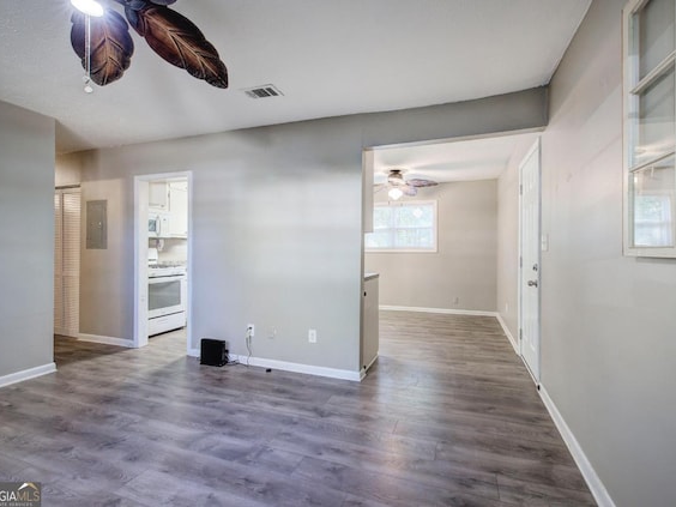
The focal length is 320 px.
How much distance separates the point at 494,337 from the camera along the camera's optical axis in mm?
4467

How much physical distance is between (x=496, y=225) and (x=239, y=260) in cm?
475

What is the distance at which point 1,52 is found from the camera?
2219 mm

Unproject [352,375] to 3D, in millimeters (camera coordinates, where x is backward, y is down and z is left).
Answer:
(-3045, 1179, -152)

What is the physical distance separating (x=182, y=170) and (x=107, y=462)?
9.76 feet

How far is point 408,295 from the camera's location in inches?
257

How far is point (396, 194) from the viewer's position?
528cm

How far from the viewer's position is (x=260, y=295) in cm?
346

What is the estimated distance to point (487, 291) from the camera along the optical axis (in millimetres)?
5921

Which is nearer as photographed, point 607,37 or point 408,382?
point 607,37

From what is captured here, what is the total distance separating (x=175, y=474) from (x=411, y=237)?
5602 mm

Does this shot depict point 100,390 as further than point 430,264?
No

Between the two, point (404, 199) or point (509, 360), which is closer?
point (509, 360)

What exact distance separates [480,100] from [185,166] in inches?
128

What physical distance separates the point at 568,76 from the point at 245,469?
3.11m

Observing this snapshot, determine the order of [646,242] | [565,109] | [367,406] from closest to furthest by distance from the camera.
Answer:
[646,242] → [565,109] → [367,406]

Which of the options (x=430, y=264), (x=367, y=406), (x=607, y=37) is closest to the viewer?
(x=607, y=37)

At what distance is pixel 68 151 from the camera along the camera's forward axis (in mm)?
4492

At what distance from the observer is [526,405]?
2.47m

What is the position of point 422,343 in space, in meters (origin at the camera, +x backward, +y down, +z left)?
(-4.24, 1.22, -1.15)

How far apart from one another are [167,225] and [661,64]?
216 inches

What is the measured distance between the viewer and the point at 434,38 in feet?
6.33

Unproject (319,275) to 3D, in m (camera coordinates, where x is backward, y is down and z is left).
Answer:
(-3.21, 0.22, 0.18)
